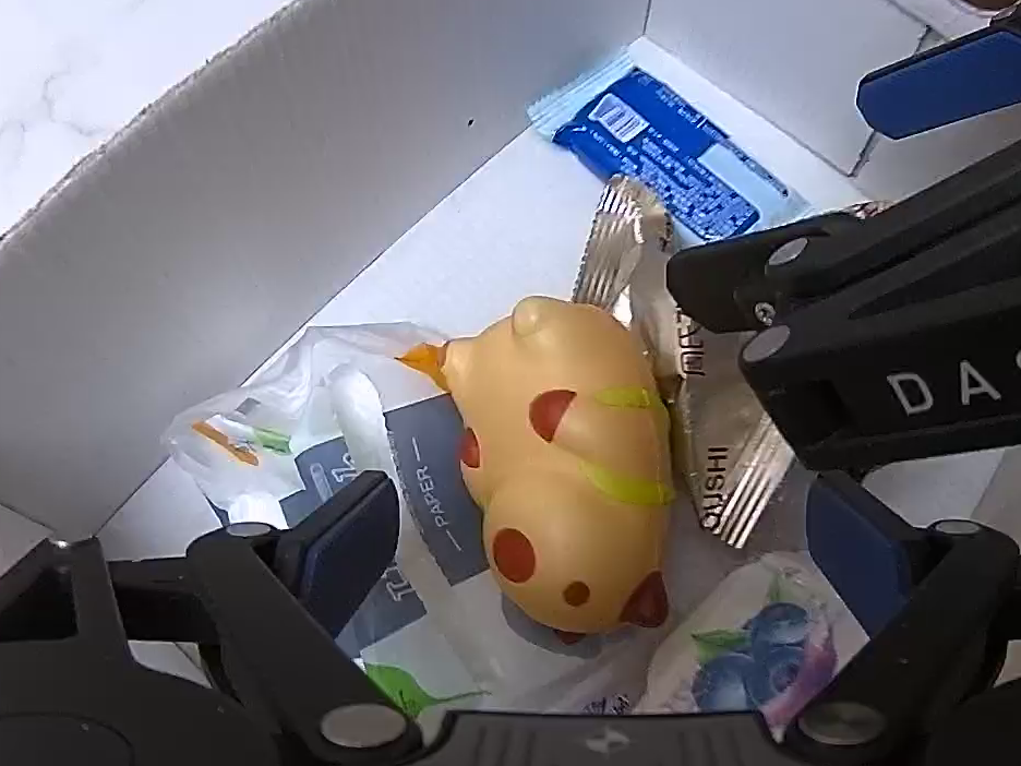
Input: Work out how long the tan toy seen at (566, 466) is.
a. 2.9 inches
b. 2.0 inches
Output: a
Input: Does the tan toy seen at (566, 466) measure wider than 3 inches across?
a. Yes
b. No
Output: b
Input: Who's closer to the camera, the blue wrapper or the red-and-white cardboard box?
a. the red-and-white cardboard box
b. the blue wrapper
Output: a
